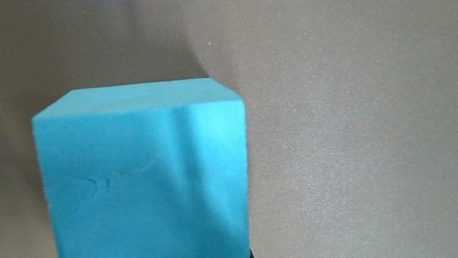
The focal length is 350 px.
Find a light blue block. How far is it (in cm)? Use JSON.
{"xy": [143, 162], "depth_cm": 10.2}
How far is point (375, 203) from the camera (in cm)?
17.6
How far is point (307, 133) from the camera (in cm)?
16.6
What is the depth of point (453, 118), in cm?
16.3
